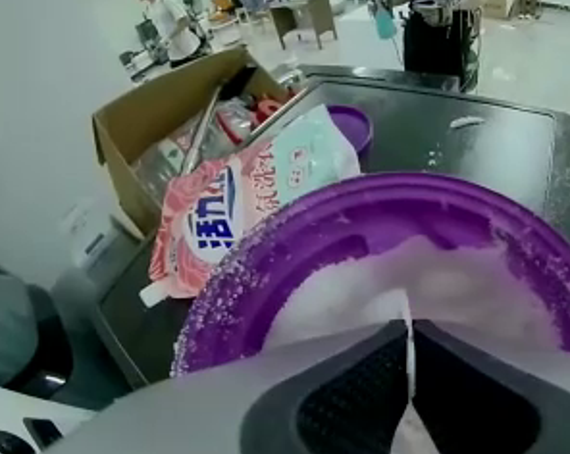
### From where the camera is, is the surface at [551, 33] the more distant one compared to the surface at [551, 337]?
yes

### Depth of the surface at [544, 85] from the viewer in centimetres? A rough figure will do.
170 centimeters

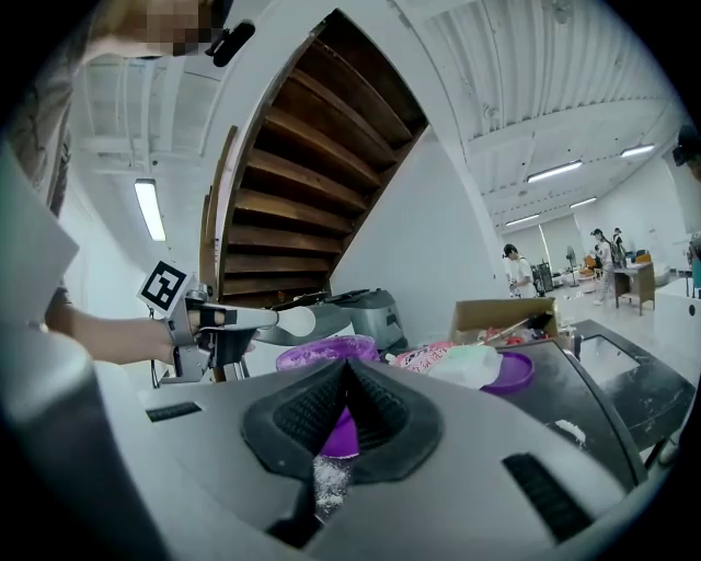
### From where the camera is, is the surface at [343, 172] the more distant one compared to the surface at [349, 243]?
no

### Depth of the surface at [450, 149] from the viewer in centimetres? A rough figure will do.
127 centimeters

